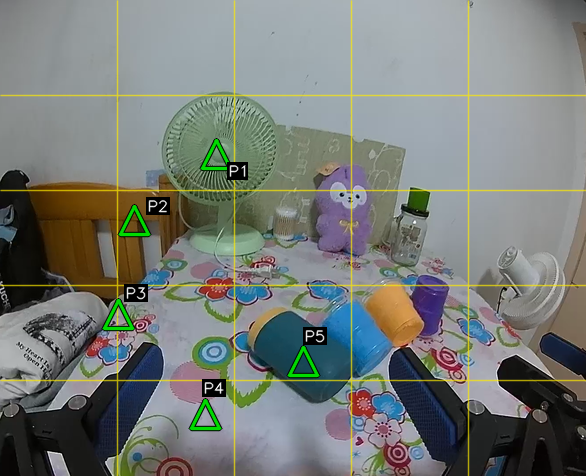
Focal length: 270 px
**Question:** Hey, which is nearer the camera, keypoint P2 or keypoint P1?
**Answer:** keypoint P1

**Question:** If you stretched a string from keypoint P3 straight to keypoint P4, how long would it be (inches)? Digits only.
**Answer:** 8.2

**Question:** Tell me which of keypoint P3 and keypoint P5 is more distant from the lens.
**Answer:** keypoint P3

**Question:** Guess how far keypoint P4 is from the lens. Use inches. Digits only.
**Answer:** 8.1

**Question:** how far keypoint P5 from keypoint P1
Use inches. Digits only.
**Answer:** 14.1

